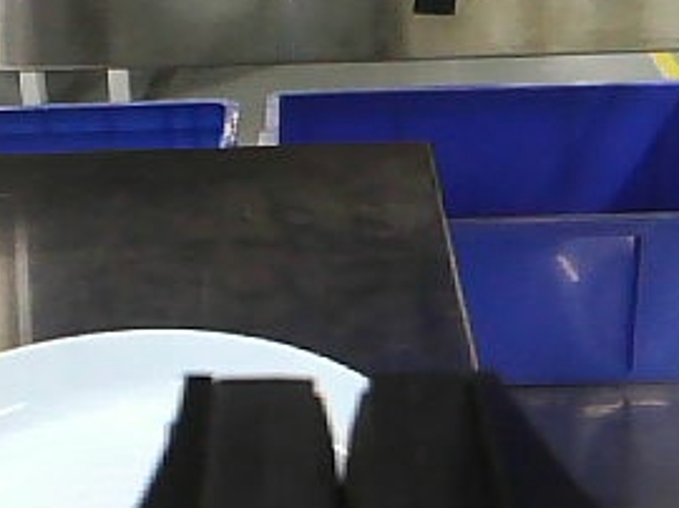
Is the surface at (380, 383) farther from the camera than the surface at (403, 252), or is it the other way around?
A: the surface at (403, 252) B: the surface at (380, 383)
A: the surface at (403, 252)
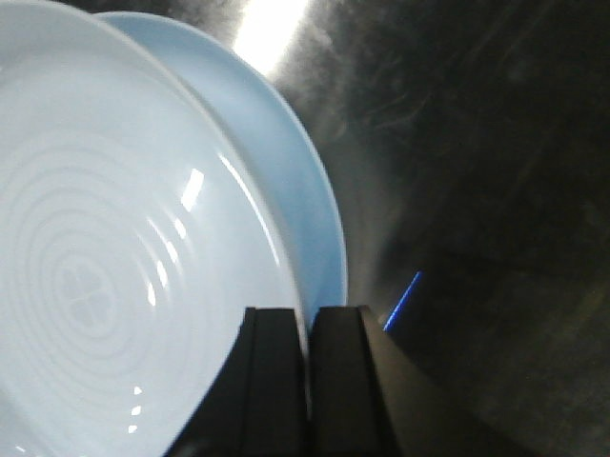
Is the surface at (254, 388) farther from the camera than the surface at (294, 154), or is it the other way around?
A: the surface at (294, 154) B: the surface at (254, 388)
A: the surface at (294, 154)
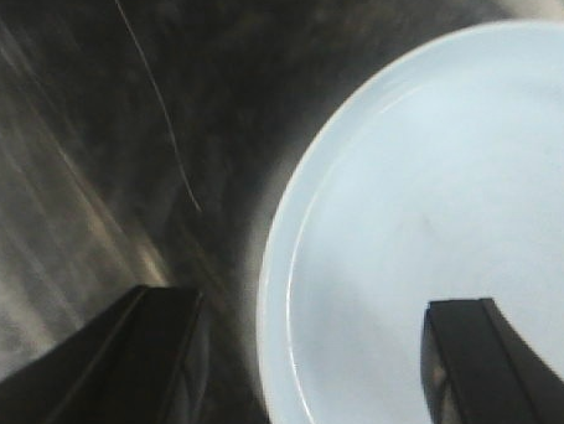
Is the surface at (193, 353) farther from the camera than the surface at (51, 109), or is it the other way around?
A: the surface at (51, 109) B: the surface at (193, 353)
A: the surface at (51, 109)
